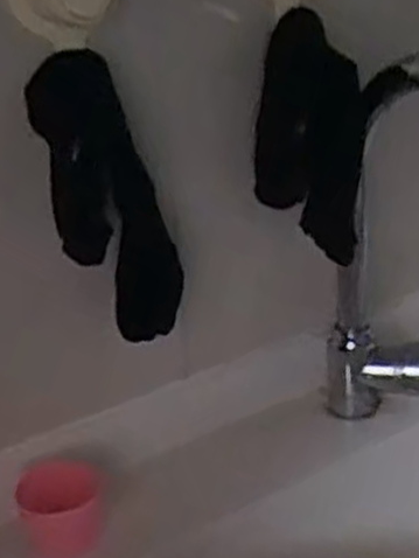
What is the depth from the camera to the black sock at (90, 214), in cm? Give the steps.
Edges: (51, 54), (155, 340)
Real size across the line of sight ≈ 19.2 cm
Size in pixels = √((155 − 51)² + (340 − 54)²) = 304 px
Focal length ≈ 930 px
Distance from the camera = focal length × real size / size in pixels = 930 × 19.2 / 304 = 58.7 cm
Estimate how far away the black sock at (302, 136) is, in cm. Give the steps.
Edges: (298, 7), (345, 266)
Real size across the line of sight ≈ 18.5 cm
Size in pixels = √((345 − 298)² + (266 − 7)²) = 263 px
Distance from the camera = focal length × real size / size in pixels = 930 × 18.5 / 263 = 65.4 cm
